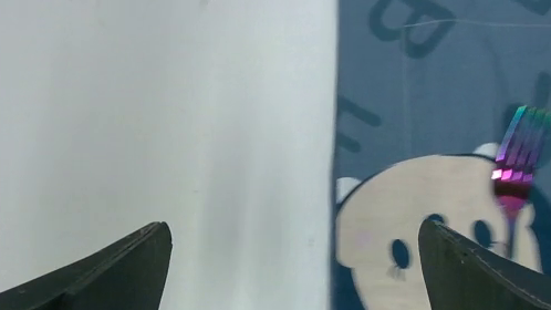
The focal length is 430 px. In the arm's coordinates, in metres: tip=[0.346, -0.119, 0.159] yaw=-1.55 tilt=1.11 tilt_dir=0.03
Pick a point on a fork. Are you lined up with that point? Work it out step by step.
Fork: at (521, 146)
Spot straight below the gripper: (300, 257)
Offset right in the image: about 0.149 m
Offset up in the image: about 0.072 m
Image right, in the arm's axes = (cos(yaw), sin(yaw)) = (cos(-1.55), sin(-1.55)) = (0.021, -1.000)
Image up, in the arm's axes = (-sin(yaw), cos(yaw)) = (1.000, 0.021)
Move = offset right * image right + offset up * image up = 0.149 * (0.021, -1.000) + 0.072 * (1.000, 0.021) = (0.075, -0.147) m
New position = tip + move = (0.346, -0.119) + (0.075, -0.147) = (0.421, -0.266) m
Distance to move = sqrt(0.075^2 + (-0.147)^2) = 0.165 m
Lined up (within 0.02 m)? 0.165 >= 0.02, so no
